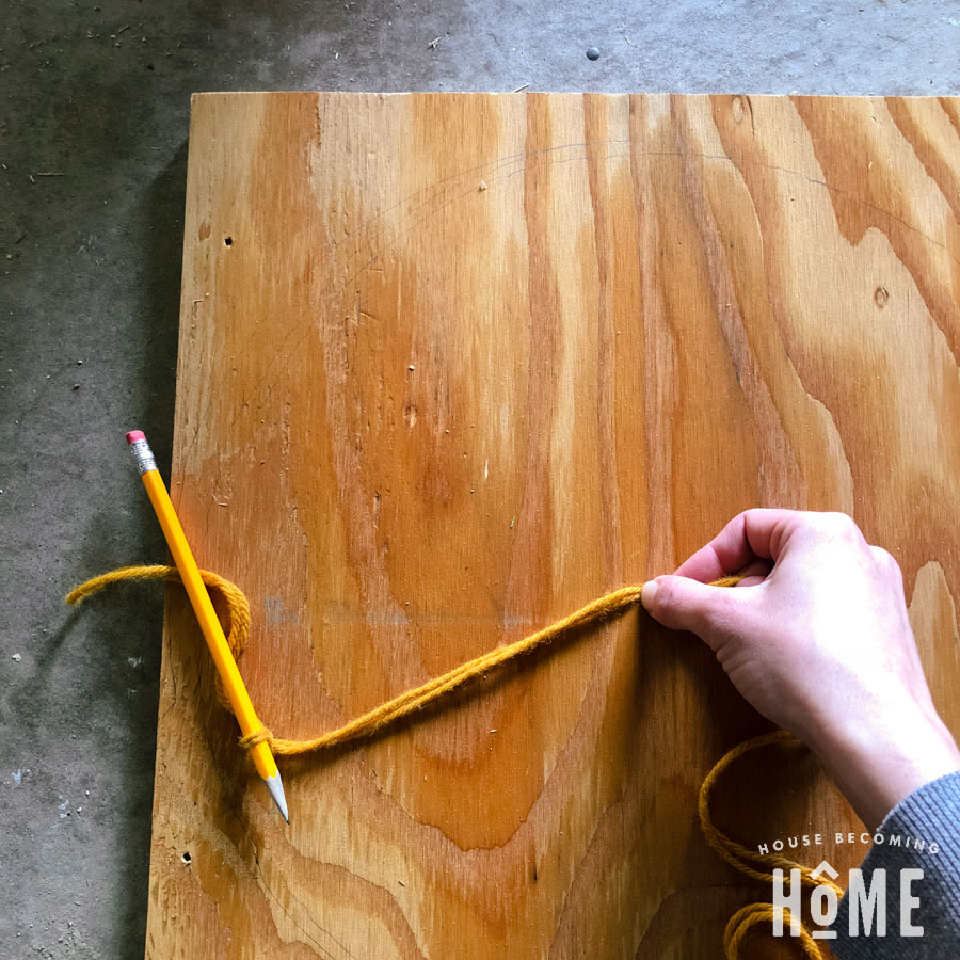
the yellow pencil at column 207, row 616 tip-to-tip length (mm) = 180
the yellow pencil at column 207, row 616 grasp width (mm) = 8
